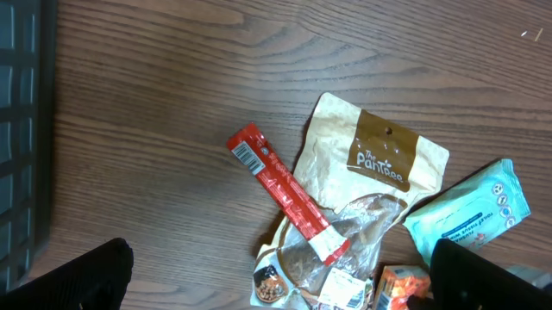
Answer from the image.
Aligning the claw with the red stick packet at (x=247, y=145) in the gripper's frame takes 1.1 inches left and 1.4 inches down.
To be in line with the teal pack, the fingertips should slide 8.6 inches right.
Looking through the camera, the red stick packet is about 10.4 inches away.
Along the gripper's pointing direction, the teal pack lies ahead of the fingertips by 6.7 inches.
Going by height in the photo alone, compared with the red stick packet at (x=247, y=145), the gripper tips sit lower.
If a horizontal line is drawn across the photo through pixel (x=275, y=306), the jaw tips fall above it.
